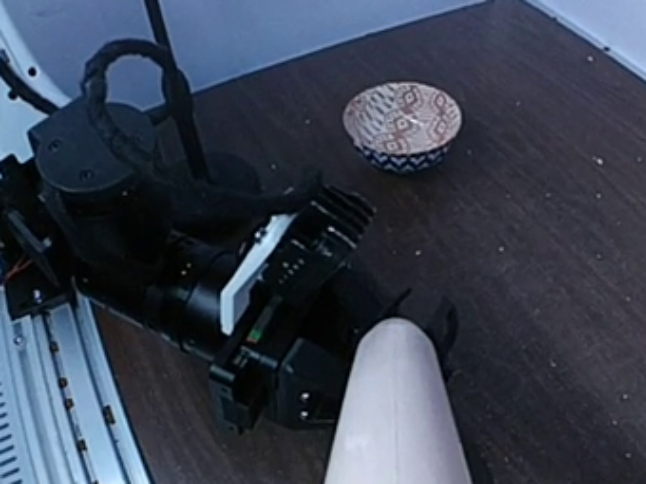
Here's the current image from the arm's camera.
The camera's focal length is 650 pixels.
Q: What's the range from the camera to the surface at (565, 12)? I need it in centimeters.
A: 86.5
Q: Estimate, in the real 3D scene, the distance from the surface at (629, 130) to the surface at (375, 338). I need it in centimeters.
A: 58.0
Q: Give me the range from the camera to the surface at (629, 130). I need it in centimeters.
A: 67.5
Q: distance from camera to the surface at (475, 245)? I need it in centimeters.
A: 58.0
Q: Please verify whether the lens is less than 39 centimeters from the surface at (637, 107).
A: no
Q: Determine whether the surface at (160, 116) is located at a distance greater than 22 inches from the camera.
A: yes
